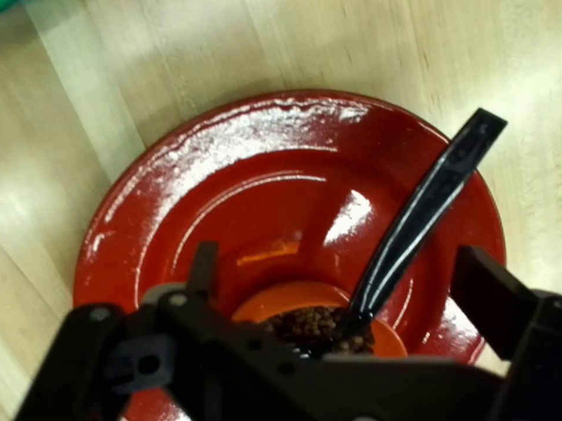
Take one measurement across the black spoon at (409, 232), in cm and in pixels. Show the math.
True span ~ 14.5 cm
Endpoints: (320, 354), (495, 116)
Span in pixels = sqrt((495 - 320)**2 + (354 - 116)**2) = 295 px
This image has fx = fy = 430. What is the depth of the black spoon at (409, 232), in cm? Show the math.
Distance from the camera = focal length * true span / span in pixels = 430 * 14.5 / 295 = 21.1 cm
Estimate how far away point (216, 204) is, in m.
0.251
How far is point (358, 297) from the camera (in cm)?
21.8
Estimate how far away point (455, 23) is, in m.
0.236
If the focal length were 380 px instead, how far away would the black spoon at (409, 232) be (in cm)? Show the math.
Distance from the camera = focal length * true span / span in pixels = 380 * 14.5 / 295 = 18.7 cm
